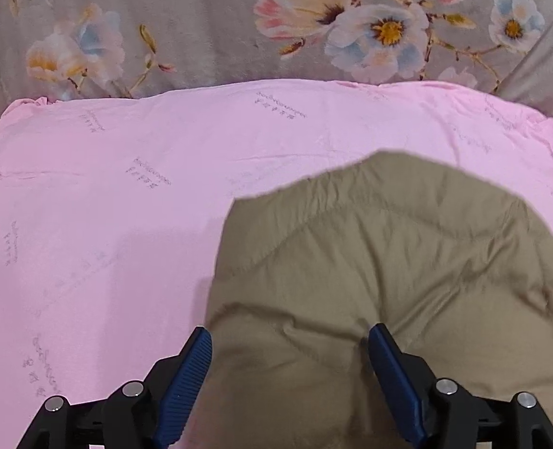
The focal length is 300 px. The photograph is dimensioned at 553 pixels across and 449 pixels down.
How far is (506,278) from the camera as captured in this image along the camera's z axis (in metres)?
0.122

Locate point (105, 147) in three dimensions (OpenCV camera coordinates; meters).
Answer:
(-0.281, -0.132, 0.419)

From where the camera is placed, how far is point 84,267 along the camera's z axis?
259 millimetres

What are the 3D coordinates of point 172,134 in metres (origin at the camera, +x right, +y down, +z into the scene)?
(-0.167, -0.146, 0.441)

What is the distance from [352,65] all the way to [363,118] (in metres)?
0.189

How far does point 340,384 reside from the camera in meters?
0.104

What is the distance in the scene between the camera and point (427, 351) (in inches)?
4.18

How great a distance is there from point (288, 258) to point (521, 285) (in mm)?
132

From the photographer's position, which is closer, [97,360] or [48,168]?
[97,360]

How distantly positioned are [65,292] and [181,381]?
0.788 feet

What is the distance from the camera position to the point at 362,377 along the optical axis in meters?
0.104

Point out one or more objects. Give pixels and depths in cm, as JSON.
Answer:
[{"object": "tan quilted jacket", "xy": [384, 275], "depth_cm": 13.2}, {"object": "pink sheet", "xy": [97, 237], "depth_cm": 29.1}, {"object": "floral blanket", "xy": [241, 12], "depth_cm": 44.1}]

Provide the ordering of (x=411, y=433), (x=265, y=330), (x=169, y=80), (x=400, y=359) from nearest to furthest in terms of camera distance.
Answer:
(x=411, y=433)
(x=400, y=359)
(x=265, y=330)
(x=169, y=80)

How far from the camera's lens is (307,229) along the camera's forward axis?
160 mm

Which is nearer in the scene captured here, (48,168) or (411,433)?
(411,433)

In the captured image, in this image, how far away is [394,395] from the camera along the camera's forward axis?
7.4 cm

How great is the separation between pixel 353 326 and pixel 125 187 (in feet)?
1.151

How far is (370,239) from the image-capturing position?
0.475ft
